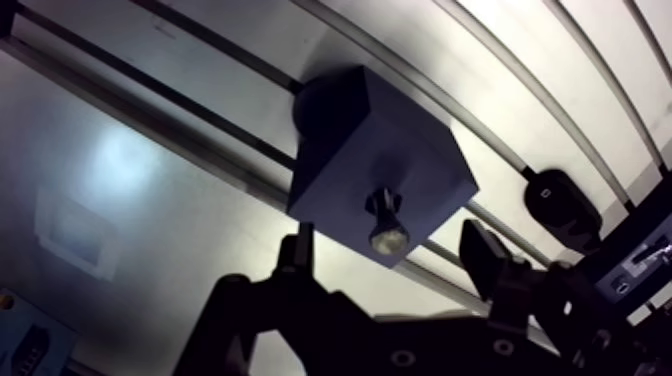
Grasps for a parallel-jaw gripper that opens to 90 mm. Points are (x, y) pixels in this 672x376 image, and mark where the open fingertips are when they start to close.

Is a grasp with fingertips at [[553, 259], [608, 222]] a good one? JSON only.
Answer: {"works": false, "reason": "slips"}

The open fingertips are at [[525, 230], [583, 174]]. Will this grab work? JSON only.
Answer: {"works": true}

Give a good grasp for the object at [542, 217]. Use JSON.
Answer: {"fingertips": [[539, 238], [599, 197]]}

